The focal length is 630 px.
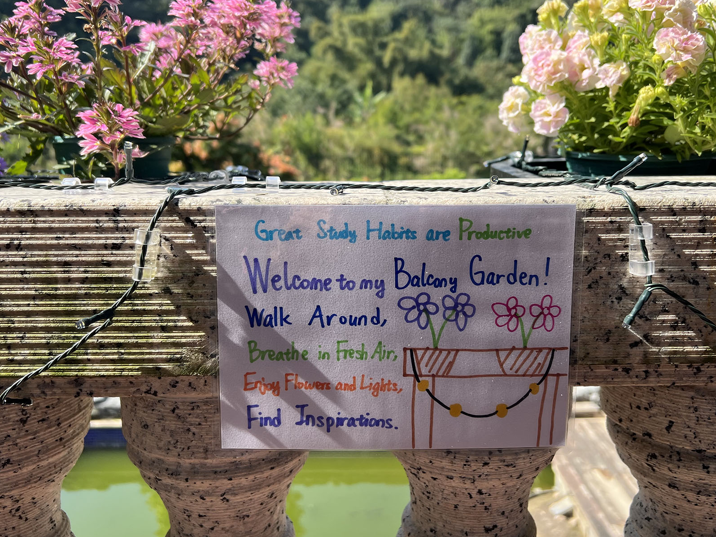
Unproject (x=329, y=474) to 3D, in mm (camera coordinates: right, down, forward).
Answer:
(-151, 1075, 3318)

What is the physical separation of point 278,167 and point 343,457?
5.23 meters

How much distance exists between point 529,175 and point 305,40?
24.2 metres

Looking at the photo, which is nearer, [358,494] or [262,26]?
[262,26]

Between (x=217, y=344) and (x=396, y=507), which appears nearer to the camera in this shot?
(x=217, y=344)

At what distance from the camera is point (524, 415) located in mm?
762

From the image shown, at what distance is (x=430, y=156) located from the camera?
16.5 m

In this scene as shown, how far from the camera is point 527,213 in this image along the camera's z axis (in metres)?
0.70

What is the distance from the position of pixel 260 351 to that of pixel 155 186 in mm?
291

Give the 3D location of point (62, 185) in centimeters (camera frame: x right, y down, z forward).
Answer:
(-38, -11, 80)

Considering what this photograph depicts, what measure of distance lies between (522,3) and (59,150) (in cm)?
2439

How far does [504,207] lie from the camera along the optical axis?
70 centimetres

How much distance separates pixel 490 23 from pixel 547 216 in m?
23.3

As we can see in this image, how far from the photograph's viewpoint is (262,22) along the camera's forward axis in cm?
110

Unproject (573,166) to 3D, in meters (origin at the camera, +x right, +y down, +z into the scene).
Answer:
(0.36, -0.17, 1.05)

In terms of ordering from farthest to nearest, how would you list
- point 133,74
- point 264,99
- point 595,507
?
1. point 595,507
2. point 264,99
3. point 133,74

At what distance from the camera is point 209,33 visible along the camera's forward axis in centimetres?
110

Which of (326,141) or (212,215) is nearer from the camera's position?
(212,215)

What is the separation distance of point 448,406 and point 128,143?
535 mm

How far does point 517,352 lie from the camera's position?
2.43ft

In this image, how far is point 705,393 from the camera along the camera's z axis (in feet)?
2.53

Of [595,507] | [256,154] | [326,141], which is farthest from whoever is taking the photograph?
[326,141]

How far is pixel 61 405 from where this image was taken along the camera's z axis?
831 millimetres
